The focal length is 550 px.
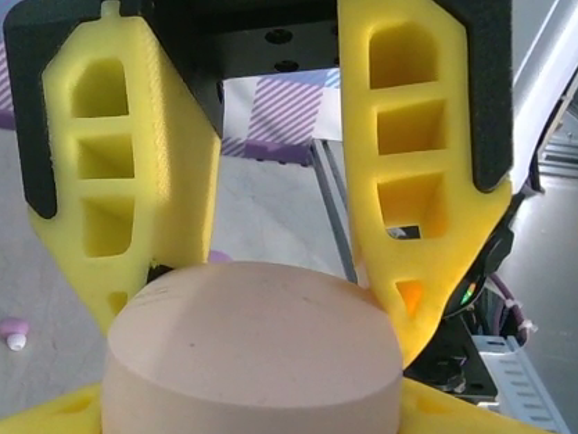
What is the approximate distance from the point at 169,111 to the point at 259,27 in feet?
0.134

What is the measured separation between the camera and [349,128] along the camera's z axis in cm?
8.7

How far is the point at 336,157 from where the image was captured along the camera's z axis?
0.721 metres

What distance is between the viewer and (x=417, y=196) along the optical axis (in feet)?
0.308

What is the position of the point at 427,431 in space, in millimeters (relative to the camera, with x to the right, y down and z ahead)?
(18, 27, 71)

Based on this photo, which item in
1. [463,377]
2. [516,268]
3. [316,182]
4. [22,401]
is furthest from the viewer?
[316,182]

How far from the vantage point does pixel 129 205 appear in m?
0.096

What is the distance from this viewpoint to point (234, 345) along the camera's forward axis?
69 millimetres

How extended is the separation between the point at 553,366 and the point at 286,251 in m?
0.255

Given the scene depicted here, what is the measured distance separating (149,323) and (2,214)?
18.98 inches

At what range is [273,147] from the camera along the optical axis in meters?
0.752

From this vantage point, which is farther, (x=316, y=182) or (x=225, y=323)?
(x=316, y=182)

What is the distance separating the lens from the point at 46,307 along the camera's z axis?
1.353 ft

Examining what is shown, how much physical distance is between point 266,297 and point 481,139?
0.133 ft

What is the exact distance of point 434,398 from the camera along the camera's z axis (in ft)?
0.266

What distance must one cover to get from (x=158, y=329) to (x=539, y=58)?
0.349m

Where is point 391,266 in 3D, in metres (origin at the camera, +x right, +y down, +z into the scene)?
(0.016, 0.008, 0.088)

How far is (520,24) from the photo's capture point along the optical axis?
0.357 metres

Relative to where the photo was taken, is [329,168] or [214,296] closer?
[214,296]

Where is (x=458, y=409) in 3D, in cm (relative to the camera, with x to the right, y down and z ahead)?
(2.3, 2.7, 7.7)

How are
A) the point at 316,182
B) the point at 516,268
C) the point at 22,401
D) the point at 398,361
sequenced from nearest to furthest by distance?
1. the point at 398,361
2. the point at 22,401
3. the point at 516,268
4. the point at 316,182

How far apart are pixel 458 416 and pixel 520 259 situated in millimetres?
585

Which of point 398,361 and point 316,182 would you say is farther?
point 316,182
